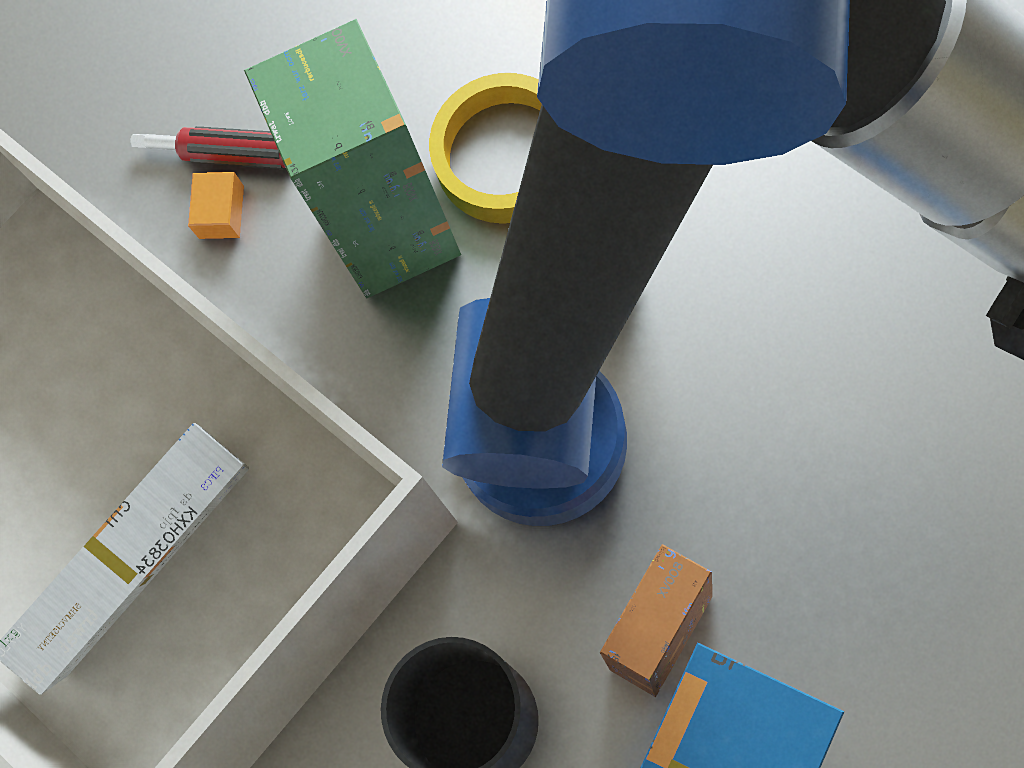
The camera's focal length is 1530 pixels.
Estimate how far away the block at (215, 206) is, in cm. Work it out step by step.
True size ~ 4.3 cm
Edges: (213, 238), (218, 172)
Size in the image = sqrt((218 - 213)**2 + (238 - 172)**2) = 66 px
Distance = focal length * true size / size in the image = 1530 * 4.3 / 66 = 99.7 cm
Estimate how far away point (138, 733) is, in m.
0.917
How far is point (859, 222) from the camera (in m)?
0.956
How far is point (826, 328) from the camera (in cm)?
93.9
